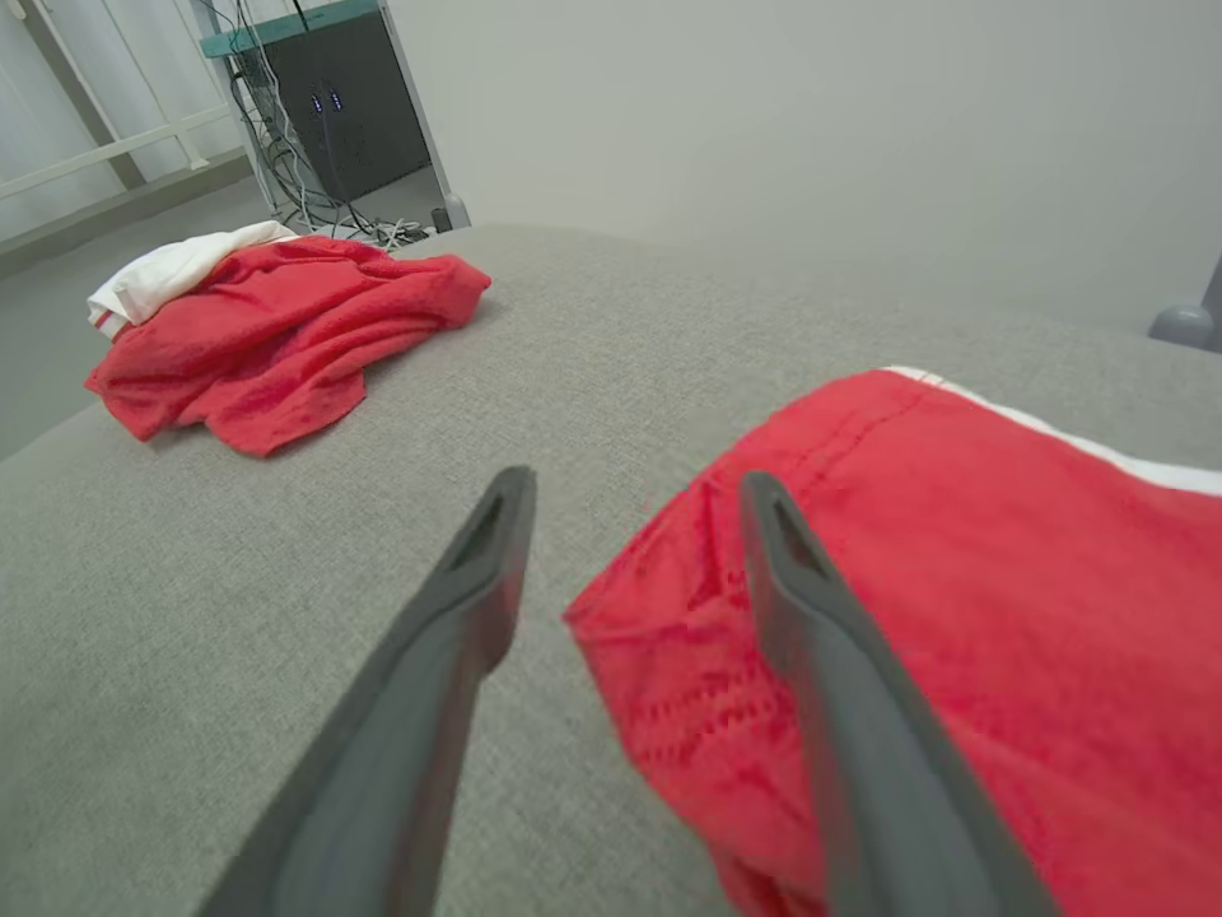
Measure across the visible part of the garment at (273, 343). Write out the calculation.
True size ≈ 16.8 cm
Opposite edges: (138, 438), (396, 259)
Size in the image = √((396 − 138)² + (438 − 259)²) = 314 px
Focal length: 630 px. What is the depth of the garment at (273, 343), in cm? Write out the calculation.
Distance = focal length × true size ÷ size in the image = 630 × 16.8 ÷ 314 = 33.7 cm
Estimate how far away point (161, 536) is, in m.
0.263
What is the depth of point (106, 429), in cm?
34.9
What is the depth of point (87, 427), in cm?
35.7
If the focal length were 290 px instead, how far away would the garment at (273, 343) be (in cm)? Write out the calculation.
Distance = focal length × true size ÷ size in the image = 290 × 16.8 ÷ 314 = 15.5 cm
